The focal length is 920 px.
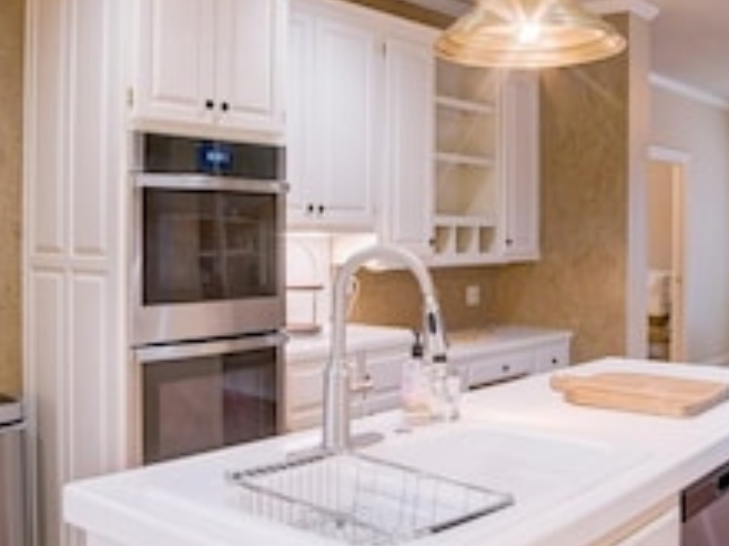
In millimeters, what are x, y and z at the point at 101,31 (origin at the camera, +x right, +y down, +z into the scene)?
(-855, -785, 2971)

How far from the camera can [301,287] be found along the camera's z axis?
4372 mm

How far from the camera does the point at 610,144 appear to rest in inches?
201

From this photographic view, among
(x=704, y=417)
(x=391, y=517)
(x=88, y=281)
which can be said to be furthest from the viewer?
(x=88, y=281)

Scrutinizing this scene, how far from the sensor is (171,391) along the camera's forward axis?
3.08m

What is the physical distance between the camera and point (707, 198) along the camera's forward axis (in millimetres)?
8820

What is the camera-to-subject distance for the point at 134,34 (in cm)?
291

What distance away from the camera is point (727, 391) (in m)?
2.51

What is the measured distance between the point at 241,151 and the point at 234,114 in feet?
0.43

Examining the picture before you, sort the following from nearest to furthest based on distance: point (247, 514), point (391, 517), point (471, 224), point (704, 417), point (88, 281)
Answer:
point (247, 514) < point (391, 517) < point (704, 417) < point (88, 281) < point (471, 224)

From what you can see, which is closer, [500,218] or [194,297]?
[194,297]

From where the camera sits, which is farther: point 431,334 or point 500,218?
point 500,218

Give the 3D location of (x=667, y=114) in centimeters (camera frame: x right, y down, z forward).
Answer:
(264, -138, 800)

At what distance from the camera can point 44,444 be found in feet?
10.7

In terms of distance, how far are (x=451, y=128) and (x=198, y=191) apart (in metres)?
2.22

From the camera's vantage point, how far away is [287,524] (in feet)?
4.76

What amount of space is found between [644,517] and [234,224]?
6.19 feet

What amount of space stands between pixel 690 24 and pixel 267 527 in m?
5.22

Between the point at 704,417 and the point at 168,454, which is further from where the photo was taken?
the point at 168,454

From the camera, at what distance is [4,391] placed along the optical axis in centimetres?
330

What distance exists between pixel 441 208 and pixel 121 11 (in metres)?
2.45

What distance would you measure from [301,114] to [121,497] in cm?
252

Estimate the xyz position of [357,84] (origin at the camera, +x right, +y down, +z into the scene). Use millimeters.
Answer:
(-31, -856, 4158)
